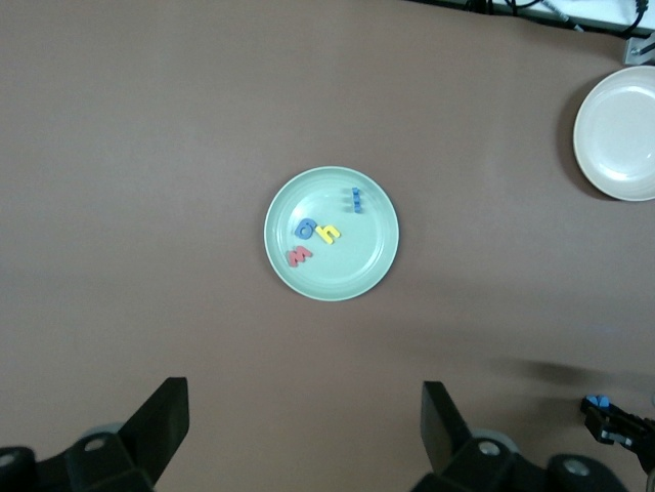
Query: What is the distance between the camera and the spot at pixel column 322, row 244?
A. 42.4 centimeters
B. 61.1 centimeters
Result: B. 61.1 centimeters
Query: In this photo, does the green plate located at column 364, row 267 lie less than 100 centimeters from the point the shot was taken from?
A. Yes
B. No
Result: A. Yes
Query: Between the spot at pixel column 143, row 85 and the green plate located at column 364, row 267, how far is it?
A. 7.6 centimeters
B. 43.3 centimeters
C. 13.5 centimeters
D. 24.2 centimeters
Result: B. 43.3 centimeters
